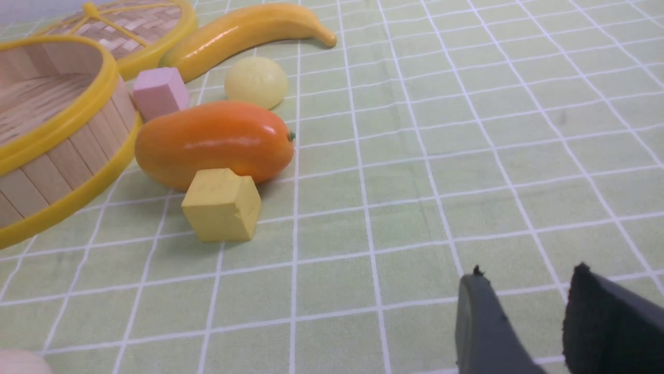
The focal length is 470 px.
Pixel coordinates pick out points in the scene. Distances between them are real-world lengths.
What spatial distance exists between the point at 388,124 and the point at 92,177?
22.1 cm

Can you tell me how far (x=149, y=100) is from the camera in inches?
15.15

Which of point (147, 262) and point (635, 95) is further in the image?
point (635, 95)

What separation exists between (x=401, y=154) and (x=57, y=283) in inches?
9.25

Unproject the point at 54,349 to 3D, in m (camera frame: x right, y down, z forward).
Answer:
(-0.155, 0.083, 0.255)

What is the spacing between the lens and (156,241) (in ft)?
0.993

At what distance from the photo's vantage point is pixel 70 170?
328mm

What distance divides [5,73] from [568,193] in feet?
1.568

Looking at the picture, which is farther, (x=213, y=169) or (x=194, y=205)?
(x=213, y=169)

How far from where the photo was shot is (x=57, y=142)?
1.028 feet

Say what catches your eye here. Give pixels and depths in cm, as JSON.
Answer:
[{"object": "bun", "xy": [256, 82], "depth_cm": 38.6}]

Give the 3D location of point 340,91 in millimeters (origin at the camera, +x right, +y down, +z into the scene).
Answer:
(-2, -89, 402)

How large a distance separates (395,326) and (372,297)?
21mm

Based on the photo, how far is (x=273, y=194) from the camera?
0.320m

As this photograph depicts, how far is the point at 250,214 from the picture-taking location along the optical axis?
293mm

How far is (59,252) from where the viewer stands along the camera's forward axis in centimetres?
31.0

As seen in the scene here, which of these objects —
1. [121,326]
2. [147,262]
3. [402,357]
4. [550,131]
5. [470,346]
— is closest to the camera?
[470,346]

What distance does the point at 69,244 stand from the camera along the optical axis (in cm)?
31.4
